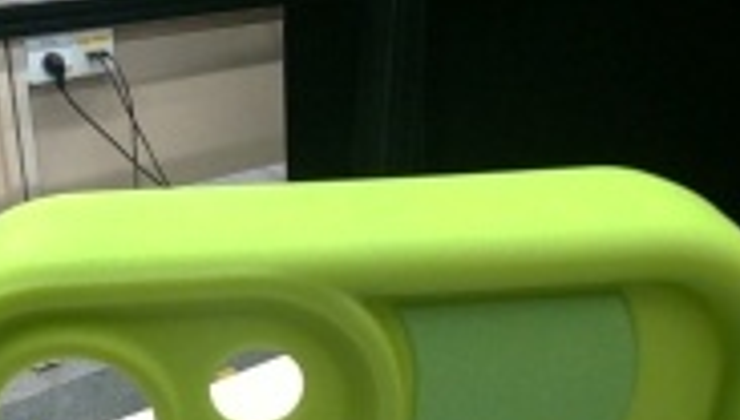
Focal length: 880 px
How far is the spot at pixel (410, 240) from the spot at pixel (204, 341)? I need it in m.
0.02 m
ok so the spot at pixel (600, 111) and the spot at pixel (264, 74), which one is further away from the camera in this shot
the spot at pixel (264, 74)
what is distance between the spot at pixel (600, 111) and the spot at pixel (264, 74)
I need it in m.
0.83 m
Depth reading at the spot at pixel (204, 341)? I need it in m.
0.07 m
dist the spot at pixel (297, 14) to the spot at pixel (10, 54)? I need it in m.
0.53 m
